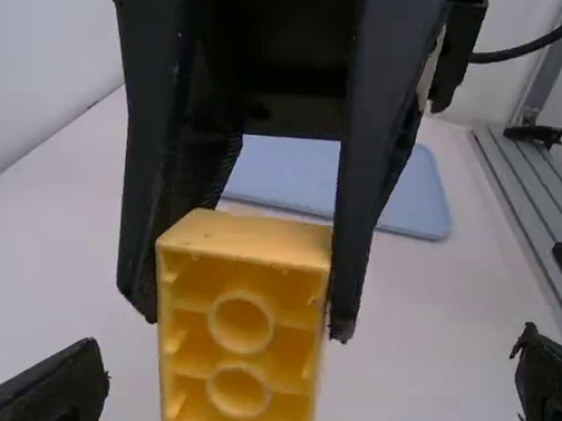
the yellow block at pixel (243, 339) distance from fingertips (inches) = 0.7
